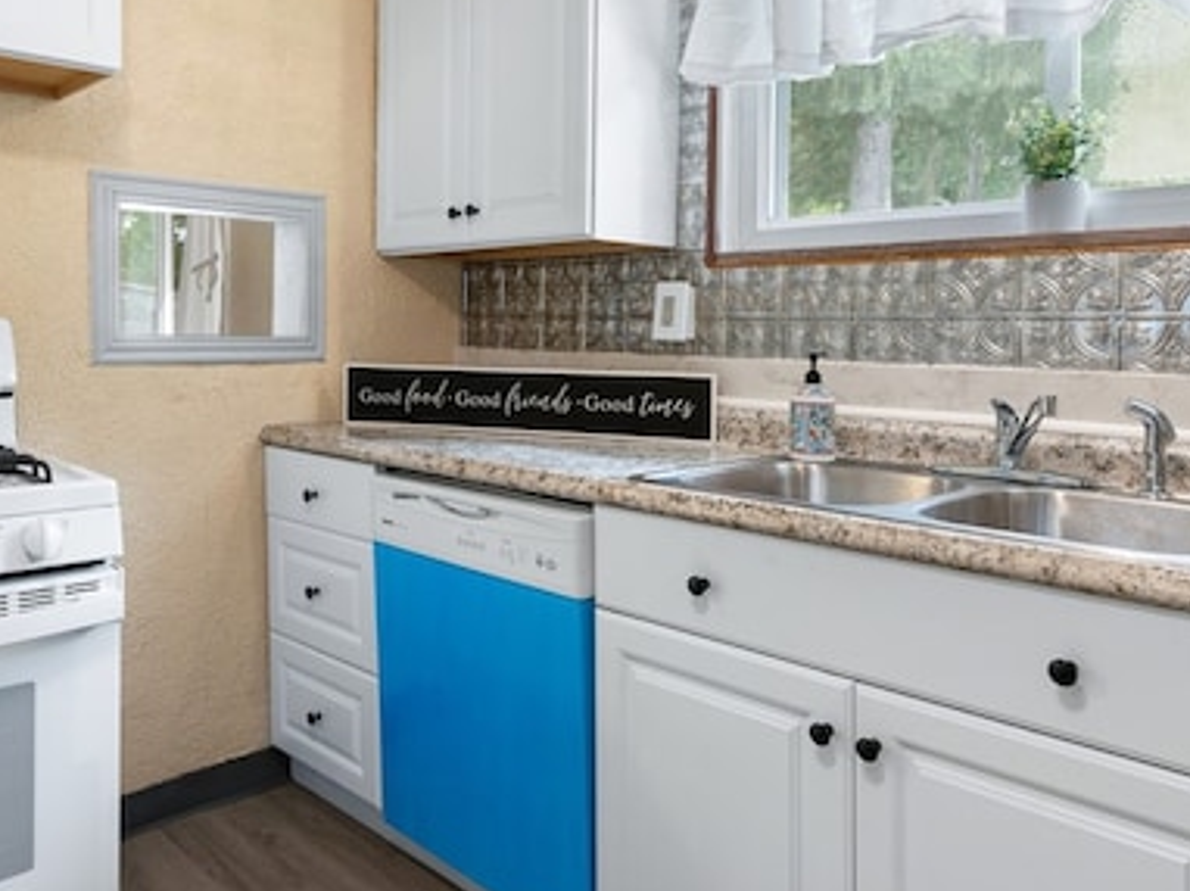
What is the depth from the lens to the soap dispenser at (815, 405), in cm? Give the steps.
Edge pixels: (812, 352), (812, 458)
Real size across the line of sight ~ 19.9 cm
Size in pixels = 458 - 352 = 106 px
Focal length ~ 1020 px
Distance from the camera = focal length * real size / size in pixels = 1020 * 19.9 / 106 = 191.5 cm
